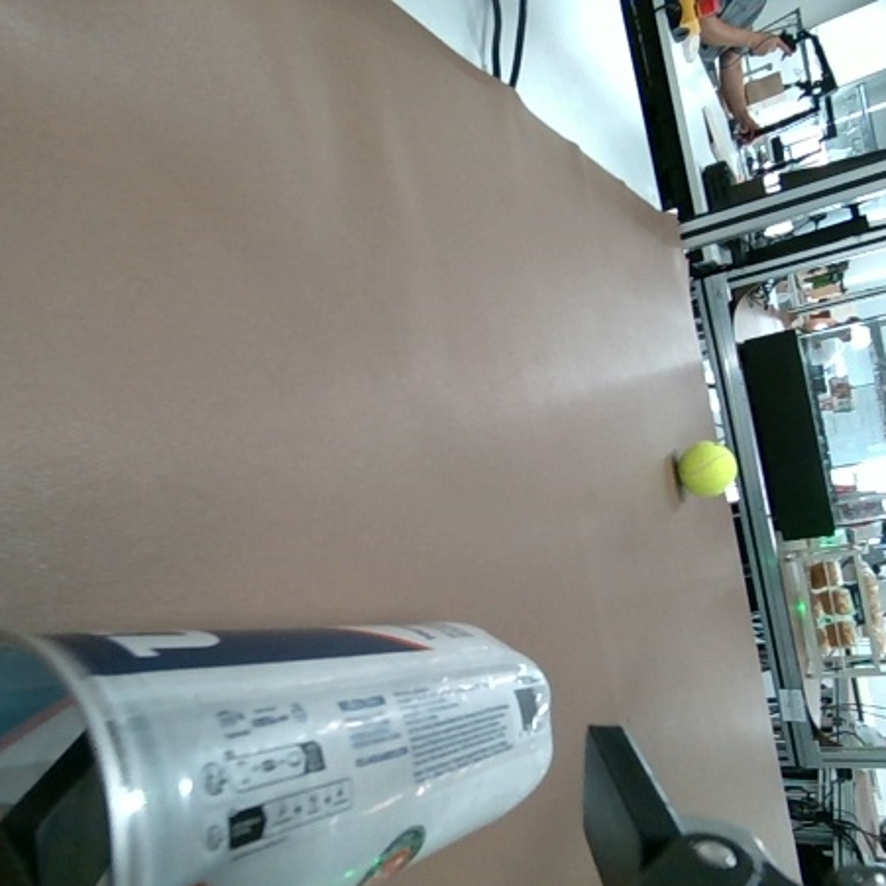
Operator: Say the depth of the can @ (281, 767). I need it in meters. Tell me briefly.
Robot: Estimated at 0.159m.
Operator: Must the end effector translate rightward to align with the can? Yes or no?
Robot: no
